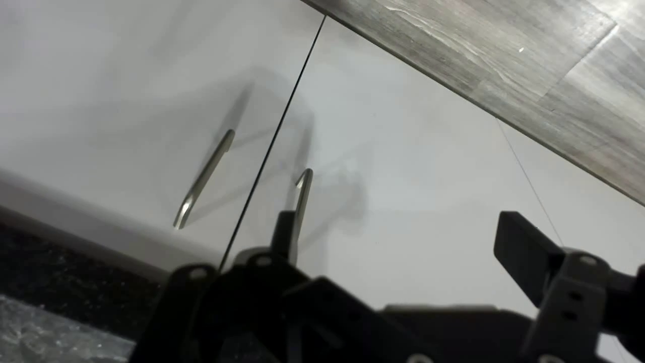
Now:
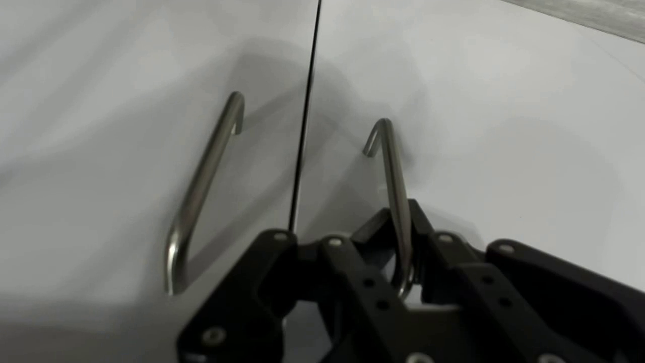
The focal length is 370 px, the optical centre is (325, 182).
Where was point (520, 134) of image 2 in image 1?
[410, 193]
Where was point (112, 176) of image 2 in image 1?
[152, 160]
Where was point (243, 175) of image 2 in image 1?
[224, 177]
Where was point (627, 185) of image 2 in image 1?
[465, 241]
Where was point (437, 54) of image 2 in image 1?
[378, 124]
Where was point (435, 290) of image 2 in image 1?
on the gripper
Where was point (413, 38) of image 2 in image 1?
[366, 108]
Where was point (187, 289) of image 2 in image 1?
[184, 228]
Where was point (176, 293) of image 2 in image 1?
[179, 229]
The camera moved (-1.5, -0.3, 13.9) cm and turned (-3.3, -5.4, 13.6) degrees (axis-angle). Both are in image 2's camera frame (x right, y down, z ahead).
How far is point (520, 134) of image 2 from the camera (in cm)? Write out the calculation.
Same point in image 1: (410, 193)
Lens distortion: small
With the camera's turn undone = (410, 193) rotated by (3.3, 5.4, -13.6) degrees = (445, 147)
Shift in x = 445 − 520 = -75 px
Pixels from centre = 445 − 325 = 120 px
Depth = (focal length × move right − pixels from centre × move ahead) / shift = (370 × (-1.5) − 120 × 13.9) / (-75) = (-555 − 1668) / (-75) = -2223 / (-75) = 29.6 cm
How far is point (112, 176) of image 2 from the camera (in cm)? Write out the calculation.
Same point in image 1: (152, 160)
Lens distortion: small
With the camera's turn undone = (152, 160) rotated by (3.3, 5.4, -13.6) degrees = (189, 176)
Shift in x = 189 − 112 = 77 px
Pixels from centre = 189 − 325 = -136 px
Depth = (focal length × move right − pixels from centre × move ahead) / shift = (370 × (-1.5) − (-136) × 13.9) / 77 = (-555 − (-1890.4)) / 77 = 1335.4 / 77 = 17.3 cm
